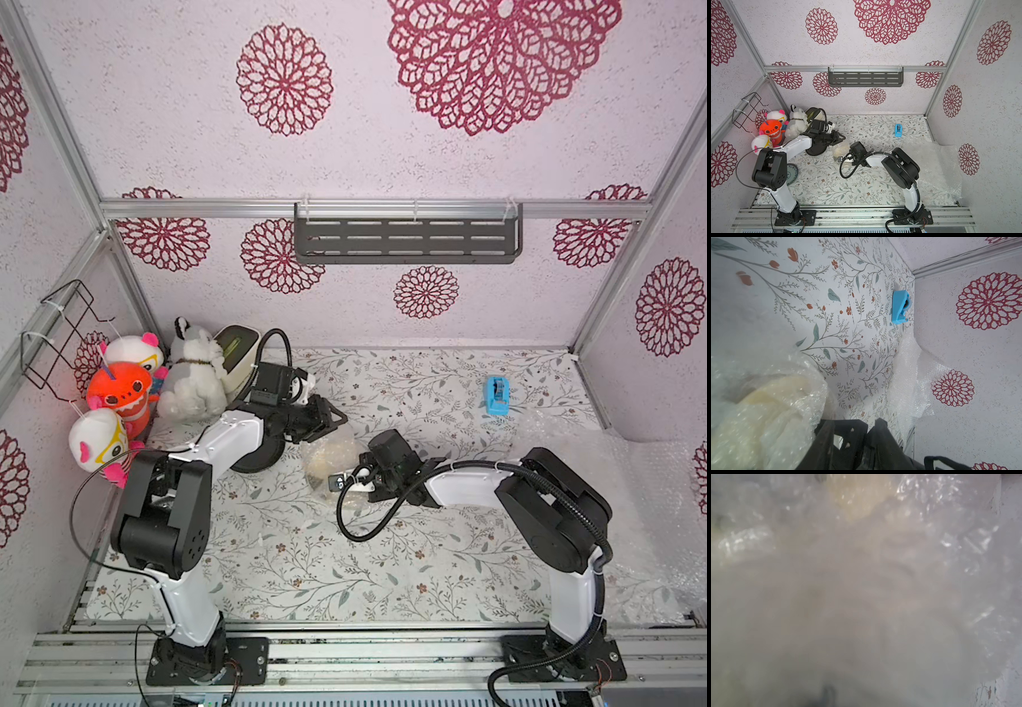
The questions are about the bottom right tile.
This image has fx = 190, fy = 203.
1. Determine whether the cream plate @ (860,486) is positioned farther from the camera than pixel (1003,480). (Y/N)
N
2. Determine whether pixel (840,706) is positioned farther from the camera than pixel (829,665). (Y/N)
N
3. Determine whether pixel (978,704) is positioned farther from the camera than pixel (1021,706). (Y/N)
N
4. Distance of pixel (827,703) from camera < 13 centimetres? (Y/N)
Y
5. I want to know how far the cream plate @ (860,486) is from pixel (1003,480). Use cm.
45.2 centimetres
